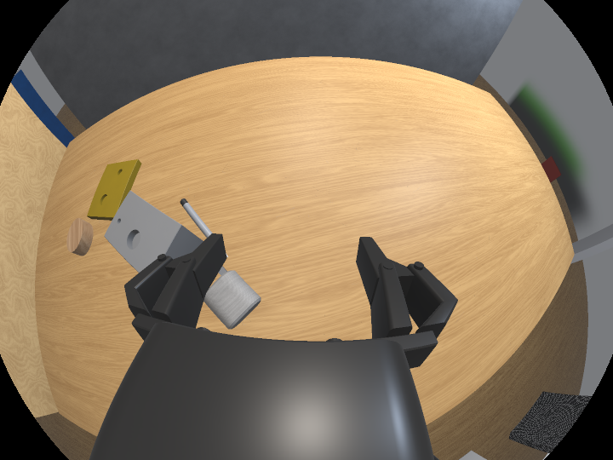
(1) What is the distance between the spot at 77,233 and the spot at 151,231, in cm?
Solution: About 18 cm.
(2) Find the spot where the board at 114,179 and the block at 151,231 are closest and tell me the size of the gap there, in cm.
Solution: About 5 cm.
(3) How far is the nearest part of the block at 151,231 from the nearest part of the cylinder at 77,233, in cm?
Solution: About 9 cm.
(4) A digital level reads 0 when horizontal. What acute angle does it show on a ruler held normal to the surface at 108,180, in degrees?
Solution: About 90 deg.
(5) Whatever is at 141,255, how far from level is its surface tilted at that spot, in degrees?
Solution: About 0 deg.
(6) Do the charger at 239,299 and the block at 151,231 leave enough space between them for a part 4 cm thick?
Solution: No.
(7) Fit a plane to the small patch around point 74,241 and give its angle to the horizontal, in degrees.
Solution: About 1 deg.
